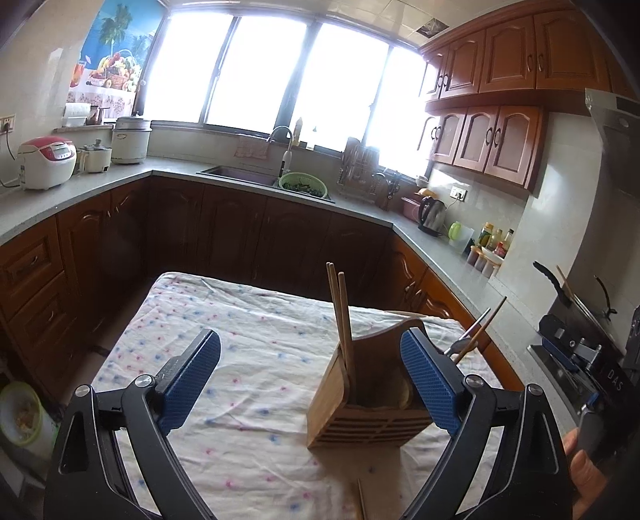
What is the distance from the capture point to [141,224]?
46.78 inches

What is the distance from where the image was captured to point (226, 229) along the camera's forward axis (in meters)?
1.32

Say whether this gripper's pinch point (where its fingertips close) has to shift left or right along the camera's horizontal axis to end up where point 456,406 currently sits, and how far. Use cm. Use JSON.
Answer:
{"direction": "right", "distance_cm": 4.9}

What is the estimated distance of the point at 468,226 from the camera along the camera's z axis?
136.5cm

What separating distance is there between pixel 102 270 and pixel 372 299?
1.47 meters

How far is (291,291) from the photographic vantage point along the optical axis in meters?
1.52

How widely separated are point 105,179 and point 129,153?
0.41 metres

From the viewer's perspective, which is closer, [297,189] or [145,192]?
[145,192]

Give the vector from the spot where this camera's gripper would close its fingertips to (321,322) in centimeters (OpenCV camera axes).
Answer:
(2.7, 8.3, 34.9)

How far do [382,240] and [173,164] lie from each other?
141.0 centimetres

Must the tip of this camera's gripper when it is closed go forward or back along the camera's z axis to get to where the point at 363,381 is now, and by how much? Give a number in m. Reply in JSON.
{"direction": "forward", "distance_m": 0.115}

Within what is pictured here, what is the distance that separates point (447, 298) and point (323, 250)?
76.5 cm

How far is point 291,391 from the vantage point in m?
0.32

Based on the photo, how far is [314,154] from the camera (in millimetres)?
1659

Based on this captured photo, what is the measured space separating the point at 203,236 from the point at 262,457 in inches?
51.03

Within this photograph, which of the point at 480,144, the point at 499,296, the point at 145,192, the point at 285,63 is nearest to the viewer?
the point at 499,296

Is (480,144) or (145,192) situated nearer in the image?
(480,144)

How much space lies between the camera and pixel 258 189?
1225 mm

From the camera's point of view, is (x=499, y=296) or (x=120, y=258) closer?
(x=499, y=296)

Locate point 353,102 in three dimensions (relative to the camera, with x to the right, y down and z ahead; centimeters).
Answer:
(37.0, -129.3, 167.3)

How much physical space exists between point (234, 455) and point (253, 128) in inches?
80.05

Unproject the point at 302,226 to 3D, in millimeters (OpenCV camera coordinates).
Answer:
(-30, -198, 1334)

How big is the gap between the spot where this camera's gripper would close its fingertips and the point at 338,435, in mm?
190

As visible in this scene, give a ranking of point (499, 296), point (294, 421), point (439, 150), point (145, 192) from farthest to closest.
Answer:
point (439, 150)
point (145, 192)
point (499, 296)
point (294, 421)

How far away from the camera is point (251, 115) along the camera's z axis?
169.3cm

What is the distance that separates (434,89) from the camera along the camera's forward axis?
1.23 m

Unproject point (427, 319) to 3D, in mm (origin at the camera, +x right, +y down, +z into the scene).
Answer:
(311, 150, 582)
